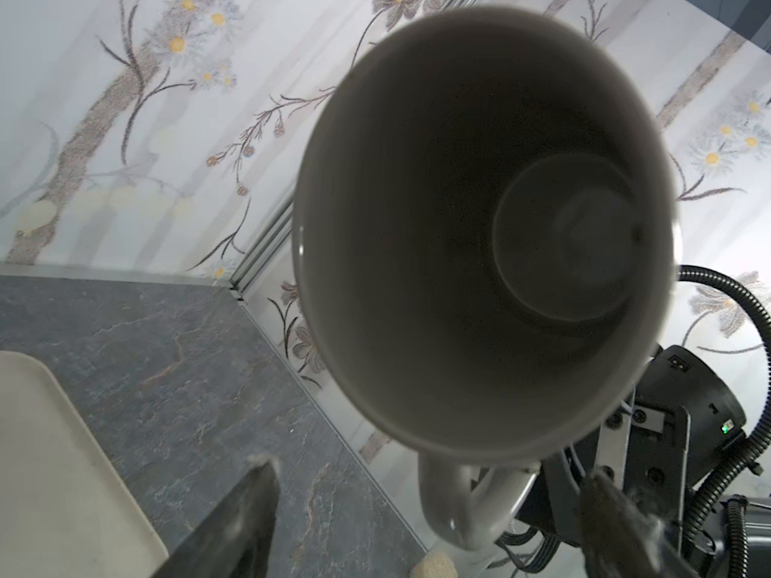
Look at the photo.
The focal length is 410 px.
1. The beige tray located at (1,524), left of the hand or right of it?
It's left for the beige tray located at (1,524).
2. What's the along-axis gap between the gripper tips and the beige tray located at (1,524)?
Approximately 0.124 meters.
